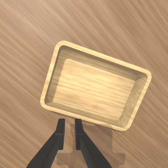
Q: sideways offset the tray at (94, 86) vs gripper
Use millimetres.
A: 41 mm to the right
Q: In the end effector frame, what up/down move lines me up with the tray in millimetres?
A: 40 mm up
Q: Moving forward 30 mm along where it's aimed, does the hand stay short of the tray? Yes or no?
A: yes
